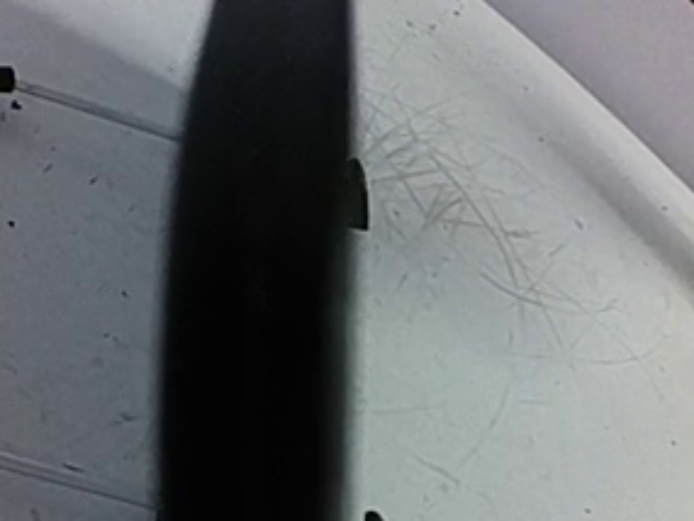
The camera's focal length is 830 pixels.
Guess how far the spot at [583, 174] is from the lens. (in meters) The spot at [583, 174] sits about 0.572 m away.
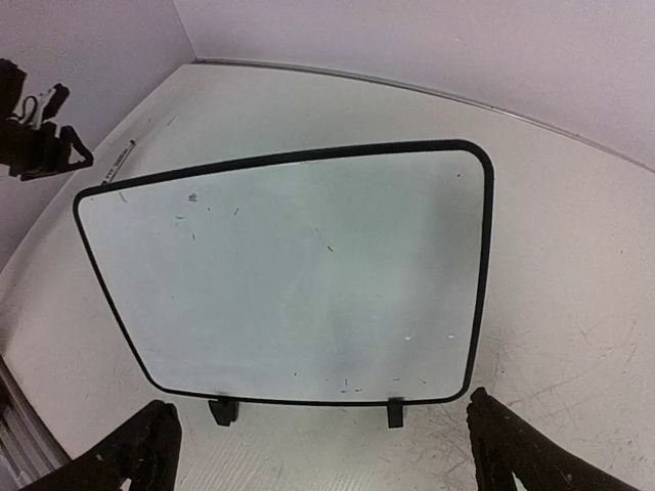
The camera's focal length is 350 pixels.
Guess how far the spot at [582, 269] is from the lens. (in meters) The spot at [582, 269] sits about 0.327 m away.
